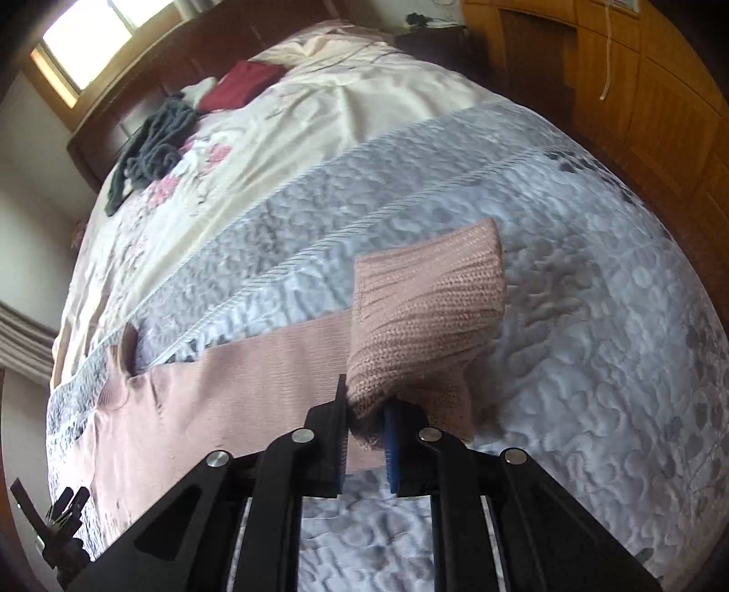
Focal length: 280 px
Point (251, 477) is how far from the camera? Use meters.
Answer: 0.062 m.
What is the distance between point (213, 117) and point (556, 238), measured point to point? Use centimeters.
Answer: 113.5 cm.
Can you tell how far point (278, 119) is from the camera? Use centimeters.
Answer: 48.6 cm.
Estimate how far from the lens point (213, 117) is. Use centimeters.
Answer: 74.9 cm.
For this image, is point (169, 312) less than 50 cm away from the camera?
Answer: Yes.
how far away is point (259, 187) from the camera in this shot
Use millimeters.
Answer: 394 mm.
